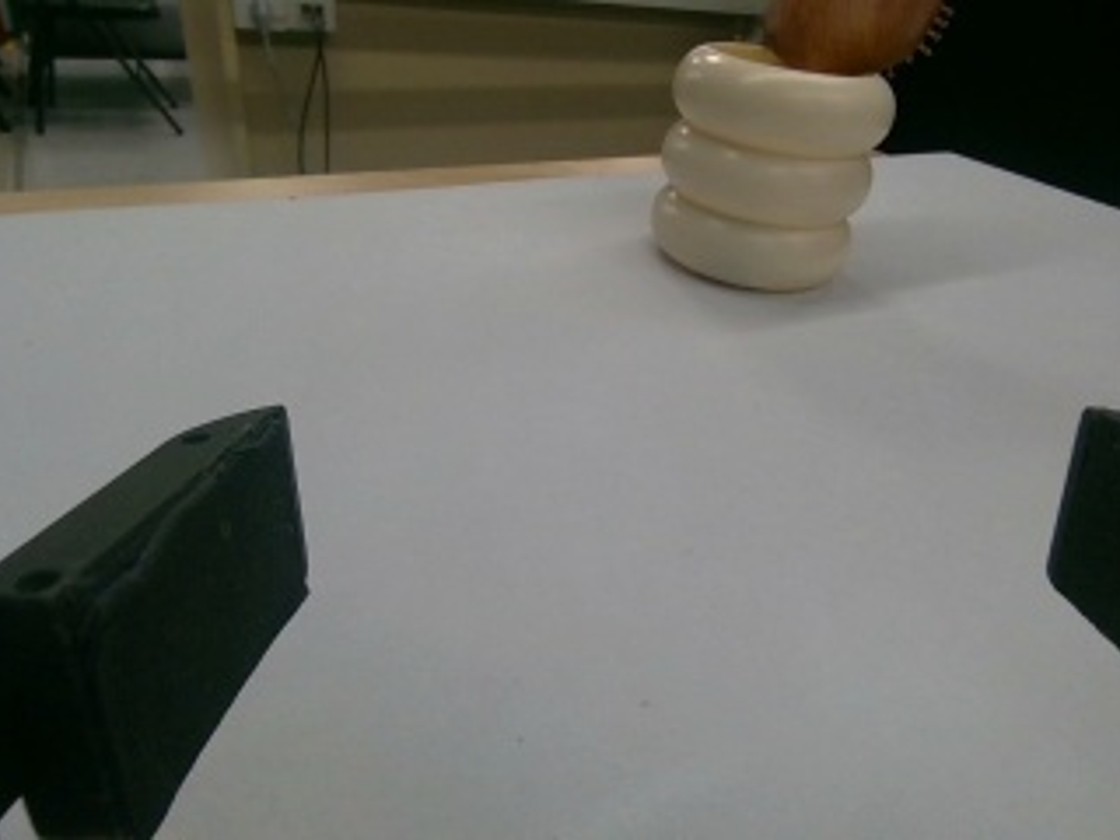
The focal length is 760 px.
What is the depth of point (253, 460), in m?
0.08
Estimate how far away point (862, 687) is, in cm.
18.2
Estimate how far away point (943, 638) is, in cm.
19.8
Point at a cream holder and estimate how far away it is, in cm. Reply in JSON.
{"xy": [768, 148], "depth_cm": 33.5}
